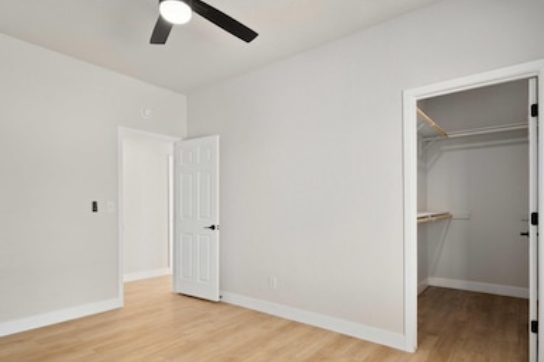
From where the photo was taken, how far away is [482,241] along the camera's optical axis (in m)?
4.58

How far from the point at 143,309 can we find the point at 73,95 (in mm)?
2550

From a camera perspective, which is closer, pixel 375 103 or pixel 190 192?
pixel 375 103

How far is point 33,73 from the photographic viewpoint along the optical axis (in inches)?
132

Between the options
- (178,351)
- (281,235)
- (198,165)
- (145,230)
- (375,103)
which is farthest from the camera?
(145,230)

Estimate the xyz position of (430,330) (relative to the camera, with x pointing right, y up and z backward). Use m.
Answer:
(1.54, -1.48, -3.08)

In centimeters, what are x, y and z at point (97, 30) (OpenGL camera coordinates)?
(-159, 134, -308)

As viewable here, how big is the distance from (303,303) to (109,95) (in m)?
3.27

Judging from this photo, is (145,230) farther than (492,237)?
Yes

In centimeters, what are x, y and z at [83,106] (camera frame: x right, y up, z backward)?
(-211, 80, -370)

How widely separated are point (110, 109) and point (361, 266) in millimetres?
3336

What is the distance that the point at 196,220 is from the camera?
4.31m

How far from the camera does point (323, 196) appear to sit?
10.8ft

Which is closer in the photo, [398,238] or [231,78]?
[398,238]

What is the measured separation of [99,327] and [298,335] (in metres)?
2.00

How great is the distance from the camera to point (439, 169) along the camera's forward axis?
5.07m

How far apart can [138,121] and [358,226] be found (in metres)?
3.00

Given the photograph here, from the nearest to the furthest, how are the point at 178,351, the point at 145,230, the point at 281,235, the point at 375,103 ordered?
the point at 178,351 → the point at 375,103 → the point at 281,235 → the point at 145,230

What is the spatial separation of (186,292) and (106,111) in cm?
251

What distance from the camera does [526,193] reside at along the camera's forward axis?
435cm

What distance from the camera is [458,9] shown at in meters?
2.68

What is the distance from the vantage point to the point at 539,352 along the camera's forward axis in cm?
212

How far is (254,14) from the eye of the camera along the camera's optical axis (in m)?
2.89
